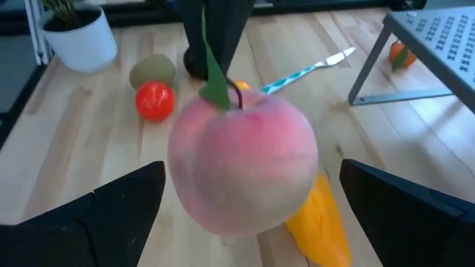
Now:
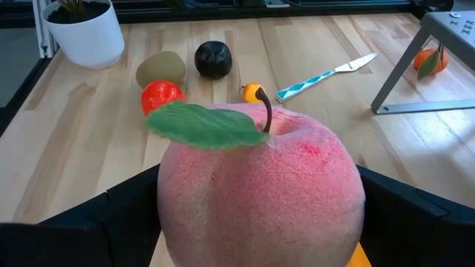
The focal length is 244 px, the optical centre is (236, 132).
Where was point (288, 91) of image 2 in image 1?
[271, 87]
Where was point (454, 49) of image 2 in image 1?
[409, 45]
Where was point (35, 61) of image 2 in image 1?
[32, 68]
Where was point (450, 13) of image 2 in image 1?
[407, 13]
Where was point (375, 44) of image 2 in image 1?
[354, 39]
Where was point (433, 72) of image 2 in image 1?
[405, 64]
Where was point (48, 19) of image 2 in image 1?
[43, 28]
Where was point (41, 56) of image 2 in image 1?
[38, 63]
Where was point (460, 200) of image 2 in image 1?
[424, 179]
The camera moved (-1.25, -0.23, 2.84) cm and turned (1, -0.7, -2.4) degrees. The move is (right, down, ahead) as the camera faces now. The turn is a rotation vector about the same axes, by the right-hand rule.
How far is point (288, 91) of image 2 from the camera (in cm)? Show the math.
Same point in image 1: (271, 87)
Lens distortion: small
With the camera's turn undone = (271, 87) rotated by (-1, 0.7, 2.4) degrees = (276, 93)
Disparity in x = 276 - 288 = -12 px
Pixels from centre = 276 - 236 = 40 px
Depth = (focal length * move right - pixels from centre * move ahead) / disparity = (244 * (-1.25) - 40 * 2.84) / (-12) = (-305 - 113.6) / (-12) = -418.6 / (-12) = 34.9 cm
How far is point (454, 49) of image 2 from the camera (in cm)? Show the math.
Same point in image 1: (409, 45)
Lens distortion: small
With the camera's turn undone = (409, 45) rotated by (-1, 0.7, 2.4) degrees = (416, 56)
Disparity in x = 416 - 454 = -38 px
Pixels from centre = 416 - 236 = 180 px
Depth = (focal length * move right - pixels from centre * move ahead) / disparity = (244 * (-1.25) - 180 * 2.84) / (-38) = (-305 - 511.2) / (-38) = -816.2 / (-38) = 21.5 cm
